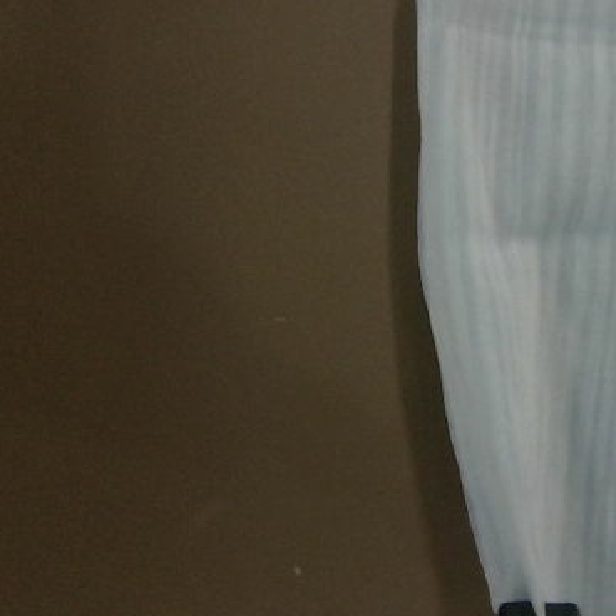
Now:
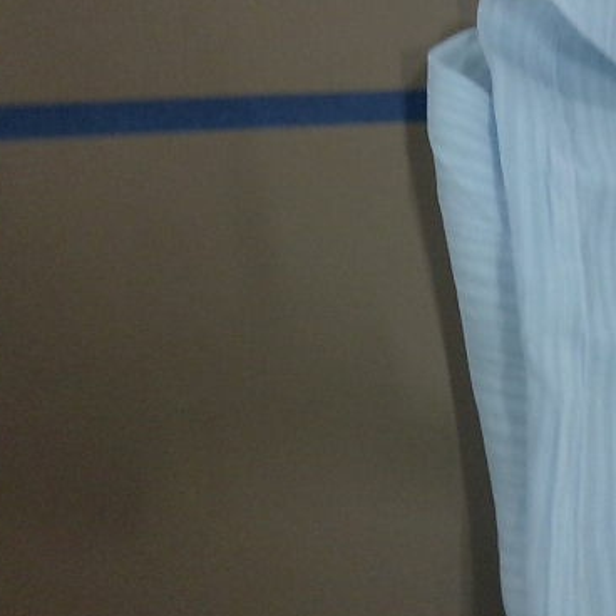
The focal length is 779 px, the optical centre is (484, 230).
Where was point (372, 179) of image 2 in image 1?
out of view
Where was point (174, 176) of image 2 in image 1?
out of view
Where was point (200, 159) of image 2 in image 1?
out of view
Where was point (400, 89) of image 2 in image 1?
out of view
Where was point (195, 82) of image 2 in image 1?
out of view
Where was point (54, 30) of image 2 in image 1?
out of view
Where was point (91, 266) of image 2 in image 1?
out of view
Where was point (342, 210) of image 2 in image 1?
out of view
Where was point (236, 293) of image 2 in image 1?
out of view
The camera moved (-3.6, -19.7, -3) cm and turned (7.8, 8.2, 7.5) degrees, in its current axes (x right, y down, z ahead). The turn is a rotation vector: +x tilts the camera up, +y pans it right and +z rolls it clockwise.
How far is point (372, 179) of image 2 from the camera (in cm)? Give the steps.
Match in image 1: out of view, so can't triangulate
Depth ~ 21.9 cm
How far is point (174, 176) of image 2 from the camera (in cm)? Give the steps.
Match in image 1: out of view, so can't triangulate
Depth ~ 20.8 cm
